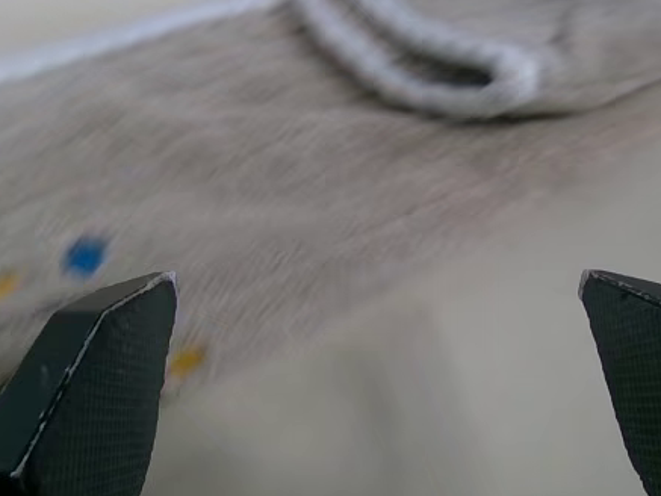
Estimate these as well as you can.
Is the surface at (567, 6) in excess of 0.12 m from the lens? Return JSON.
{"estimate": true}

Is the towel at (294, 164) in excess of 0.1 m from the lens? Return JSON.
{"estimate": true}

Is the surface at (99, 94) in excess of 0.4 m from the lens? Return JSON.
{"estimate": false}

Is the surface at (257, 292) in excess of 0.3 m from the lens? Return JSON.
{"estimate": false}

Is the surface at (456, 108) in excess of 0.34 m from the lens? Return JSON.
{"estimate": false}

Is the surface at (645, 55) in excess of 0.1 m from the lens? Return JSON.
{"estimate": true}

